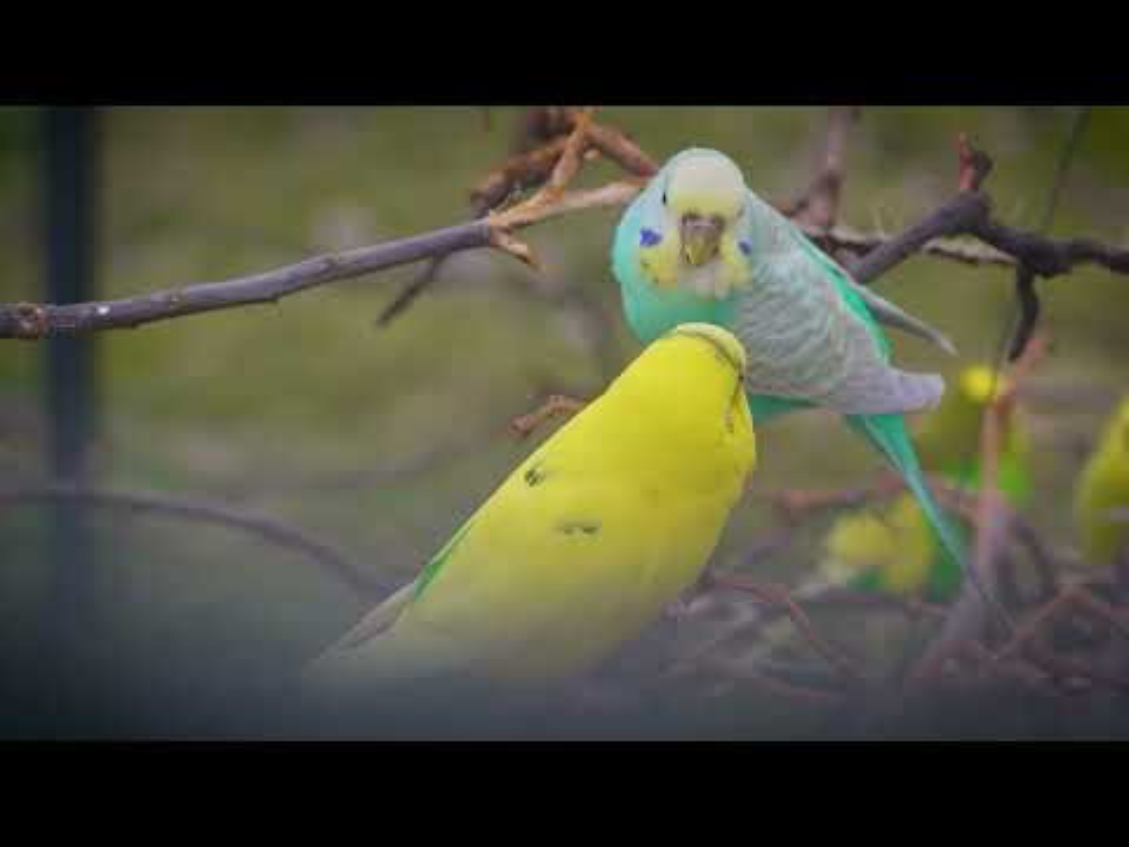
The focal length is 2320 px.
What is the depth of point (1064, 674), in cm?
65.2
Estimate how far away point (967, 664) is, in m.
0.67
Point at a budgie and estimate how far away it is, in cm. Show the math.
Location: (777, 309)
Opposite edges: (645, 191), (1003, 610)
Size in the image = √((1003 − 645)² + (610 − 191)²) = 551 px
True size ≈ 16.0 cm
Distance from the camera = focal length × true size ÷ size in the image = 2320 × 16.0 ÷ 551 = 67.4 cm
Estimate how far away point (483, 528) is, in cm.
62.4
